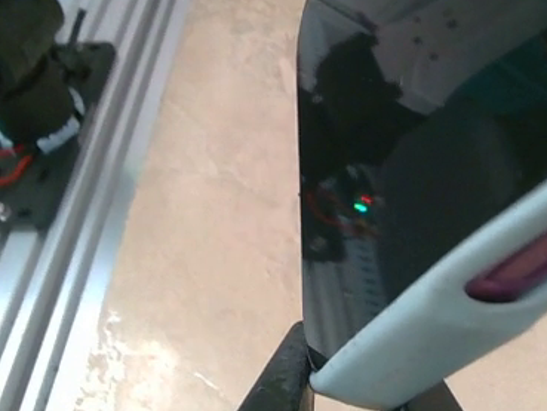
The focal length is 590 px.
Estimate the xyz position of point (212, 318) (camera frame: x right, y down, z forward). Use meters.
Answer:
(-0.038, 0.073, 0.396)

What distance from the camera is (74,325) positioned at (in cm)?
41.3

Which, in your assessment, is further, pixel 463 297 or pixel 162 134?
pixel 162 134

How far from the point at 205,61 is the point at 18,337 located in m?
0.270

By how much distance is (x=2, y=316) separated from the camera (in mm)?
426

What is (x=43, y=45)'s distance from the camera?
435 millimetres

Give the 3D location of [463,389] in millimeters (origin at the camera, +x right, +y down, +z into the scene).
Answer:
(112, 108, 342)

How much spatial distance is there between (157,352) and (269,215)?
11.7 cm

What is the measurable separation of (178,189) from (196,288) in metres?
0.087

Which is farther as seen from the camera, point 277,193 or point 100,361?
point 277,193

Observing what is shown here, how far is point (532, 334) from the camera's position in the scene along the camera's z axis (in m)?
0.350

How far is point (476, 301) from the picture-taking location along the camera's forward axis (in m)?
0.059

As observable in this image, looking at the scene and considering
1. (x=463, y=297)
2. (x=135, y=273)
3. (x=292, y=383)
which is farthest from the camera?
(x=135, y=273)

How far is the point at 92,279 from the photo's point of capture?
43.0cm

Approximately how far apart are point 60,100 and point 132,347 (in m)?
0.207

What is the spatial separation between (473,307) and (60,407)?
373 mm

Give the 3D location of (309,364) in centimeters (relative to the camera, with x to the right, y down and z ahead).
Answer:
(0.5, 2.2, 8.6)

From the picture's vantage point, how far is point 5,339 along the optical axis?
1.379 ft

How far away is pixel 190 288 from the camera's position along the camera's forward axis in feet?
1.349

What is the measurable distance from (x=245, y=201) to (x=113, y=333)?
0.125 m

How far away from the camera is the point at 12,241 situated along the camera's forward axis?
0.461 m

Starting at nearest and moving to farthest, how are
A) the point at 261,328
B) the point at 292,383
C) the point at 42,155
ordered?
the point at 292,383 → the point at 261,328 → the point at 42,155

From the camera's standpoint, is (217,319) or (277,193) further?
(277,193)
